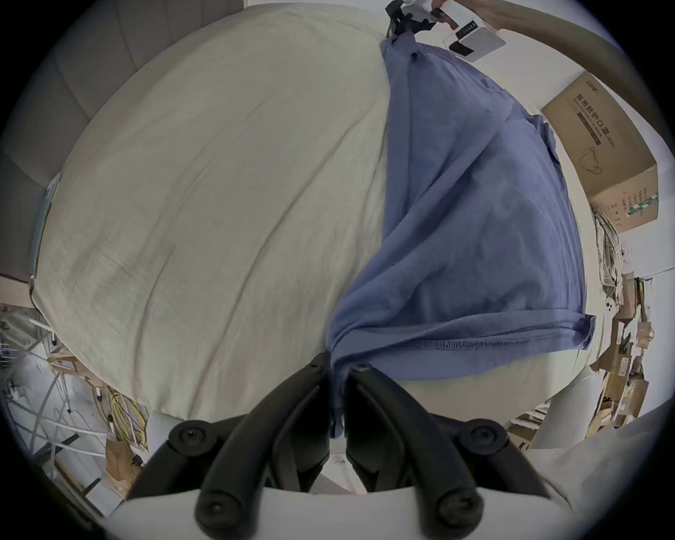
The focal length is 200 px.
Given the point at 170,237 and the point at 453,221, return the one closer to the camera.
A: the point at 453,221
B: the point at 170,237
B: the point at 170,237
Using depth, how far is the point at 170,237 from the point at 245,122?
A: 3.5cm
B: 2.0cm
C: 10.8cm
D: 6.1cm
C: 10.8cm
camera to the point at 189,249 longer than camera to the point at 320,187?
A: No
B: Yes
A: No
What's the z-distance of the point at 203,198 from the camera?
A: 18.1cm
B: 11.3cm
B: 11.3cm
